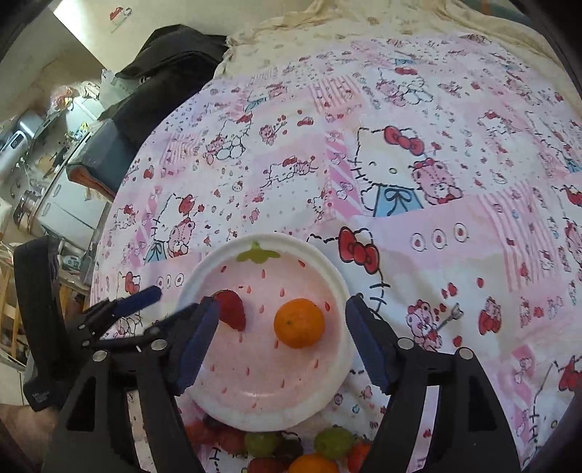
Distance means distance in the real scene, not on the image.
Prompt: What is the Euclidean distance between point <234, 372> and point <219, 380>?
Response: 0.8 inches

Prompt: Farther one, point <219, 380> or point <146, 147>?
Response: point <146, 147>

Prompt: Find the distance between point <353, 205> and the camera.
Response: 8.1 inches

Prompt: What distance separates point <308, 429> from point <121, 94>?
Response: 49.7 inches

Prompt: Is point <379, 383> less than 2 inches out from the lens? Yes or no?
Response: no

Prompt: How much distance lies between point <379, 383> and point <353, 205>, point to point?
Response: 6.6 inches

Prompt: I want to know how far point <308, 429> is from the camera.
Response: 5.8 inches

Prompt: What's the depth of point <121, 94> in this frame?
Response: 26.4 inches

